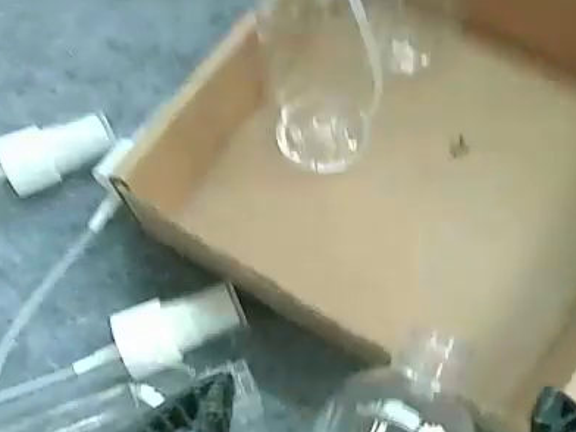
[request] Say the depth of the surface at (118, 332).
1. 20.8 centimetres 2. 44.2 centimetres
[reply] 1
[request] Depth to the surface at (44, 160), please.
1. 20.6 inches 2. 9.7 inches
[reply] 2
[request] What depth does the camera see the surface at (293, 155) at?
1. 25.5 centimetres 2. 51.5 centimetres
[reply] 1
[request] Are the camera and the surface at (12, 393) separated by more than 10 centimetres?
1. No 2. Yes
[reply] 2
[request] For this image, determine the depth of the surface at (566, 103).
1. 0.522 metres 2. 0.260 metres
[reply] 2
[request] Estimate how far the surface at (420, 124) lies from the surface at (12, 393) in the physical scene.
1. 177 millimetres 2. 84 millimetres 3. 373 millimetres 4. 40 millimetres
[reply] 1
